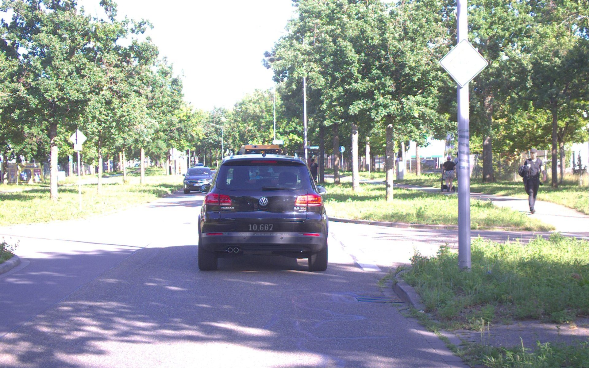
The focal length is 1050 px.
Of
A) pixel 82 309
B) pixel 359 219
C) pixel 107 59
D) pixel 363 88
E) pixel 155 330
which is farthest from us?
pixel 107 59

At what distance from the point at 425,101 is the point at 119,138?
25588 millimetres

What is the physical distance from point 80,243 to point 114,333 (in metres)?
11.7

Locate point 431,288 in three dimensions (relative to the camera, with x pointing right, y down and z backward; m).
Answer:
(1.57, 1.22, -11.91)

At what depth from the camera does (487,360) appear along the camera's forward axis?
8.05 meters

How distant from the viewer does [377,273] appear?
1494 cm

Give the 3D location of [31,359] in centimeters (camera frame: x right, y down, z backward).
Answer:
(-205, 140, -828)

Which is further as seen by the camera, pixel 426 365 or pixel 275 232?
pixel 275 232

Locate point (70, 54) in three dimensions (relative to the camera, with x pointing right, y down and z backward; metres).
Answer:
(-8.43, -4.74, -39.82)

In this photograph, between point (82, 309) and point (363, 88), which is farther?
point (363, 88)

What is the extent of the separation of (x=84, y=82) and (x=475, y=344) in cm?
3274

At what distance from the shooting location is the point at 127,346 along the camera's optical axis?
897 centimetres

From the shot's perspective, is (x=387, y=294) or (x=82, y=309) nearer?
(x=82, y=309)

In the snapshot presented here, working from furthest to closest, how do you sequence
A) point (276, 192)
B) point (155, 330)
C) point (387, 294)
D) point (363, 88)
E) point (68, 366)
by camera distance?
point (363, 88), point (276, 192), point (387, 294), point (155, 330), point (68, 366)

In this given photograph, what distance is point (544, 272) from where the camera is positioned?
12210 mm

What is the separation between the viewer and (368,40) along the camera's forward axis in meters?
34.1

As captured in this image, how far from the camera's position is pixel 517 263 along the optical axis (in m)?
13.7

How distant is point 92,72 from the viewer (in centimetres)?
3998

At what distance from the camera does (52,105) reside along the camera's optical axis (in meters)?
41.1

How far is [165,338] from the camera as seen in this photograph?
931 centimetres

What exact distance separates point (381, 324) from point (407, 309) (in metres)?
1.22

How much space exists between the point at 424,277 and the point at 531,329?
338cm

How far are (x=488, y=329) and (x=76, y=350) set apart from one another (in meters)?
3.66
